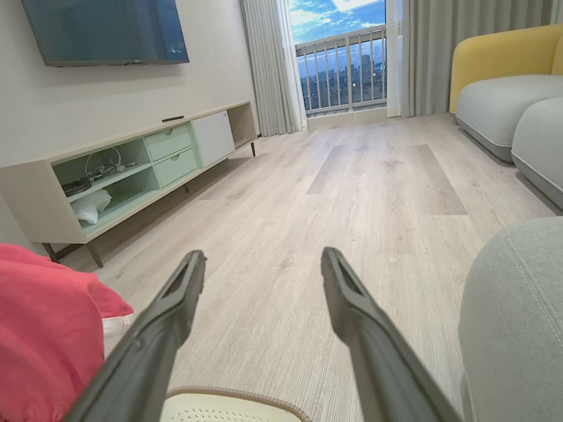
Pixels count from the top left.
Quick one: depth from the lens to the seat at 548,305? That's 31.4 cm.
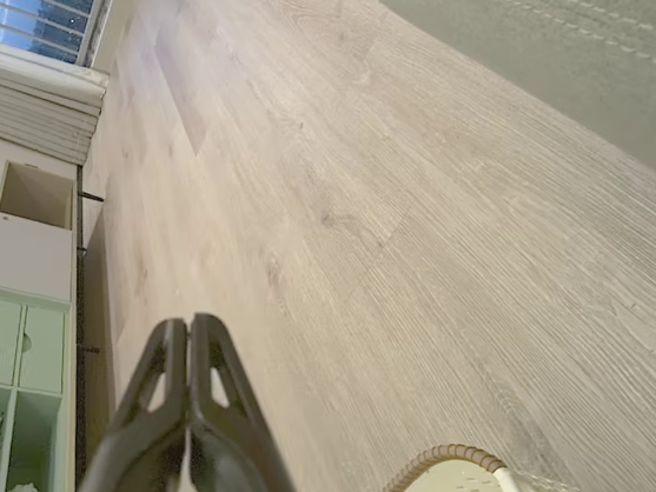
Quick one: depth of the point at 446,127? That's 80.4 cm.
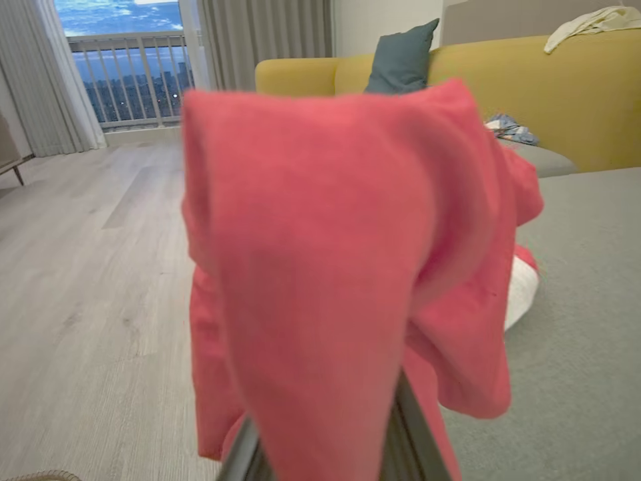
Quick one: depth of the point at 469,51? That's 138.4 cm.
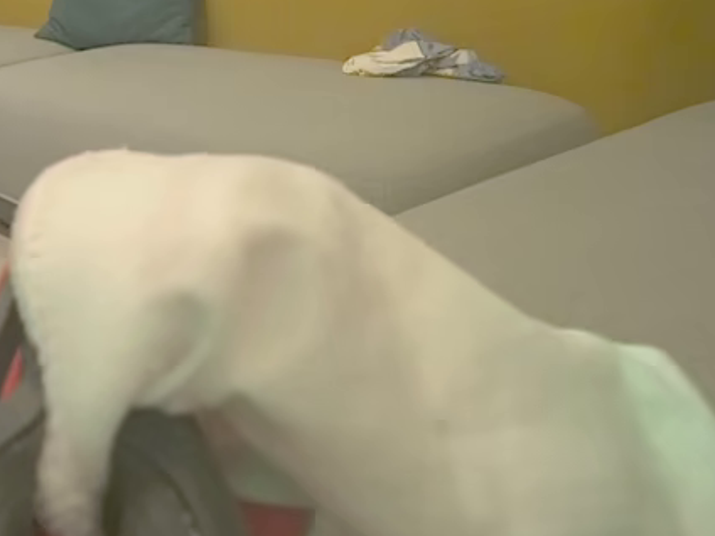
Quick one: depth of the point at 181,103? That's 129.2 cm.
